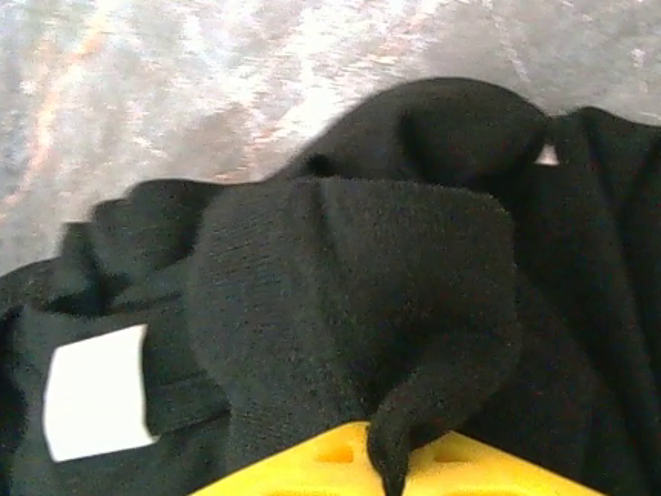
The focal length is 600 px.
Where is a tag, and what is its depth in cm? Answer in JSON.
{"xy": [95, 393], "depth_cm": 14.8}
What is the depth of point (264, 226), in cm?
9.9
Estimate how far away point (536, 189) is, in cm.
12.2
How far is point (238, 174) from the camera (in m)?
0.196
